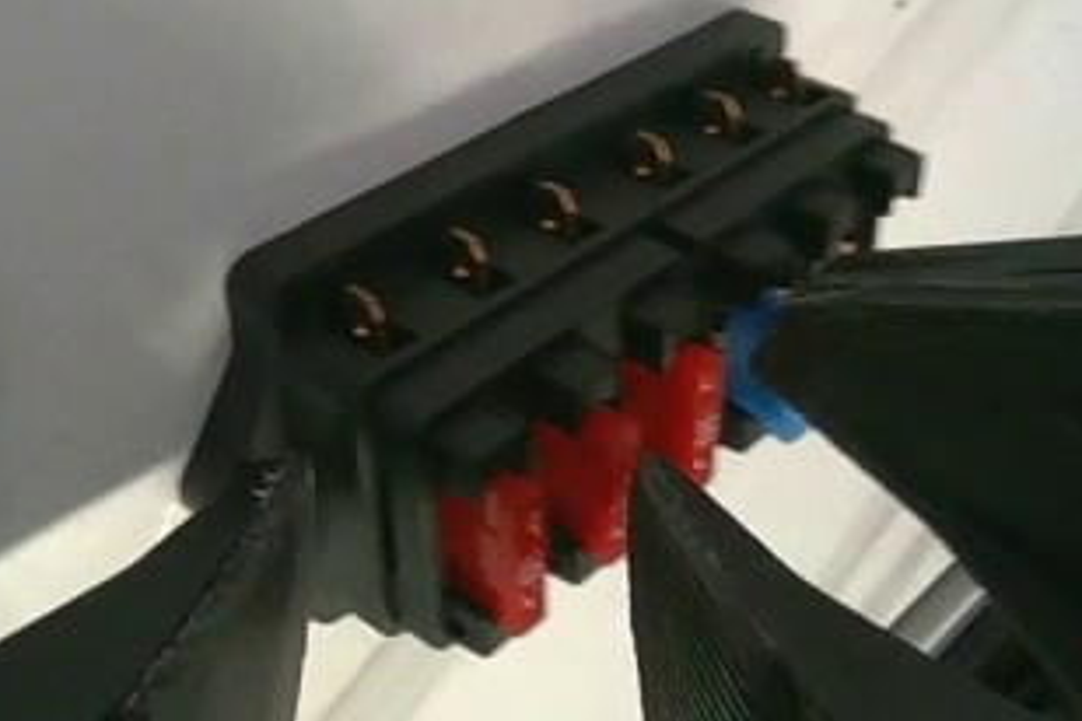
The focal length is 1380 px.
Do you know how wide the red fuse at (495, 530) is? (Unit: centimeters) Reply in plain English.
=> The physical width of the red fuse at (495, 530) comes out to 1.1 centimeters.
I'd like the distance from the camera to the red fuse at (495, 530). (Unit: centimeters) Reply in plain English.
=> As far as I can tell, the red fuse at (495, 530) is 14.4 centimeters from the camera.
